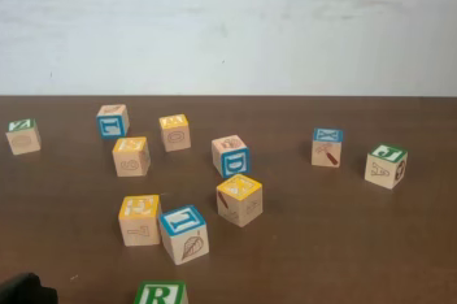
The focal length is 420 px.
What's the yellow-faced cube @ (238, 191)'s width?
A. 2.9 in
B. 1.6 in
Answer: B.
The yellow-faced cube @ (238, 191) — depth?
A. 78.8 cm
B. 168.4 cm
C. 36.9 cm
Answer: C.
